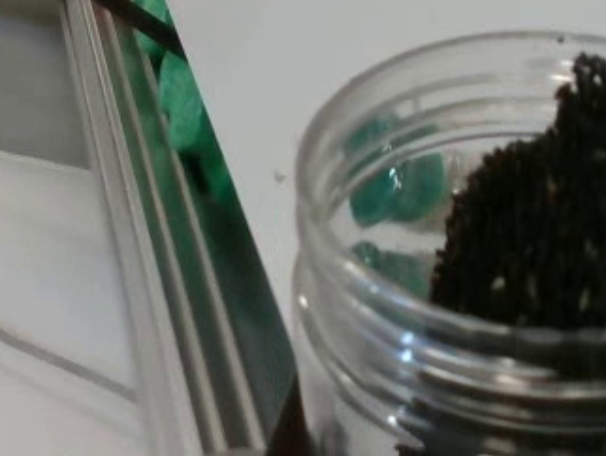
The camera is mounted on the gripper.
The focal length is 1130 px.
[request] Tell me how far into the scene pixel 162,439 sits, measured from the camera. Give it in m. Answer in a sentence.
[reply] The z-distance from the camera to pixel 162,439 is 0.742 m.
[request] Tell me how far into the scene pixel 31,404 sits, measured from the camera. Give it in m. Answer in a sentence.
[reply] The z-distance from the camera to pixel 31,404 is 0.775 m.
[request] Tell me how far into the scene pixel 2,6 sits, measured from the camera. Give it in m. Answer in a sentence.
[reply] The z-distance from the camera to pixel 2,6 is 1.168 m.
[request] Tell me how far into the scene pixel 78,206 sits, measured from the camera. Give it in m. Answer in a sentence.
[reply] The z-distance from the camera to pixel 78,206 is 0.967 m.
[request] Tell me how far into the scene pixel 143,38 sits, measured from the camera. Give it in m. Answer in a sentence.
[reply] The z-distance from the camera to pixel 143,38 is 1.072 m.
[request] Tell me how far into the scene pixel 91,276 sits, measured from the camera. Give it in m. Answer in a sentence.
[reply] The z-distance from the camera to pixel 91,276 is 0.904 m.
